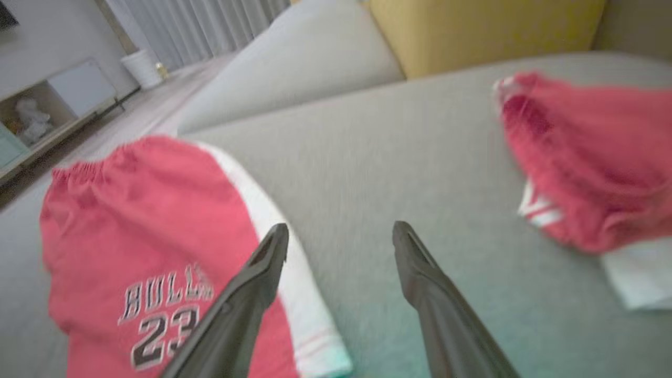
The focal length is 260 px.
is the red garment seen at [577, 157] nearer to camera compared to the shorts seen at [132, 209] yes
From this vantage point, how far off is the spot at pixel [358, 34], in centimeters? 70.9
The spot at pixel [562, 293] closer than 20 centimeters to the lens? yes
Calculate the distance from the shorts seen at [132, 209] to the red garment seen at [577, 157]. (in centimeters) 30.4
